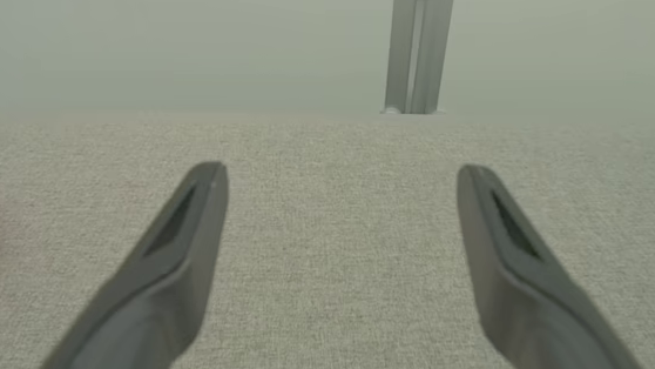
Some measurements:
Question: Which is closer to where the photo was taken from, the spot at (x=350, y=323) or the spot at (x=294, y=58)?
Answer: the spot at (x=350, y=323)

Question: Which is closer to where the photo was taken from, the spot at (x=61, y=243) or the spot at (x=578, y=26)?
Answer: the spot at (x=61, y=243)

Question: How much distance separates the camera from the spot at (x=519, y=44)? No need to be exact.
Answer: 81 centimetres

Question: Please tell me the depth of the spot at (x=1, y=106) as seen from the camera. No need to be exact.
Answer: 81 centimetres

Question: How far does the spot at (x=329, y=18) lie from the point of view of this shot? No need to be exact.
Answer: 78 centimetres

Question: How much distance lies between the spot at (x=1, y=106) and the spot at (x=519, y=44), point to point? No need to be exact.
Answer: 75 centimetres

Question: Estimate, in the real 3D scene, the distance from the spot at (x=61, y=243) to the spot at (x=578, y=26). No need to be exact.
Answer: 74 centimetres

